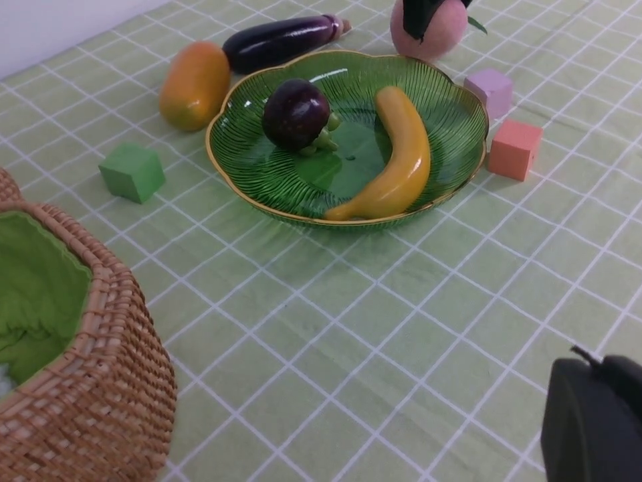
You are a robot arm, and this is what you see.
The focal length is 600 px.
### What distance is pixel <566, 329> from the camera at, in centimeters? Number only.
43.1

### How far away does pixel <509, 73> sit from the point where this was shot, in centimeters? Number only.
65.0

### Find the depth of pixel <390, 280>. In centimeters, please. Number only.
47.4

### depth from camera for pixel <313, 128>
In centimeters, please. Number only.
53.9

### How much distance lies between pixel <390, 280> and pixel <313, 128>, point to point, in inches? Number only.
6.2

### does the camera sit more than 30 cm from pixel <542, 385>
yes

